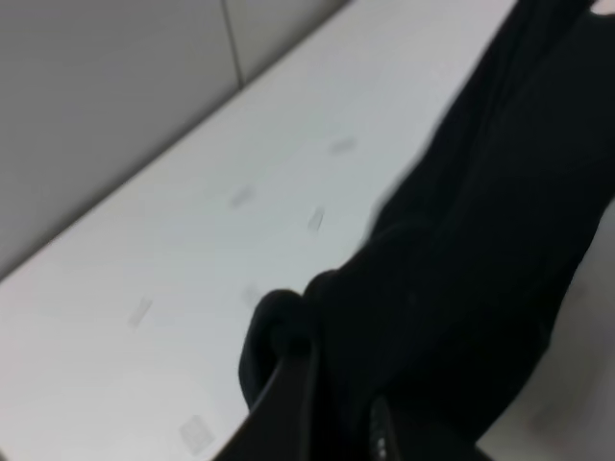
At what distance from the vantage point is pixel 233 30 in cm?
65.5

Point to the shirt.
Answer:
[480,240]

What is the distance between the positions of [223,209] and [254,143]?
0.100 metres

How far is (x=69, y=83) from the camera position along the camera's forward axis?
1.723 ft

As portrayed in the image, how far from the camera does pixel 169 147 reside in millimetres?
675

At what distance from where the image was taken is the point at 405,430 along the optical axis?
0.086m

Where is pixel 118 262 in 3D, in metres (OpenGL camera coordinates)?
(-0.196, -0.029, -0.592)

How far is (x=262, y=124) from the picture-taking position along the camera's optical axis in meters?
0.693

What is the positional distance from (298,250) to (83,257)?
22.0cm

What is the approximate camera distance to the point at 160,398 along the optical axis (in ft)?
1.665

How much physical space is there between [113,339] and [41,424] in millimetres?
90

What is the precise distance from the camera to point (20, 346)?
1.791 ft

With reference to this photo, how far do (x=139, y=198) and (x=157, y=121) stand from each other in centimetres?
8.6

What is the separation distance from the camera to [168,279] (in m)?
0.577

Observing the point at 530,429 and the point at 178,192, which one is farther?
the point at 178,192

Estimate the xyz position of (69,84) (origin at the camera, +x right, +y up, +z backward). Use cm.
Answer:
(-21.7, 13.4, -52.6)

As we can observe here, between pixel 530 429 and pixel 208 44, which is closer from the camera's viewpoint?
pixel 530 429
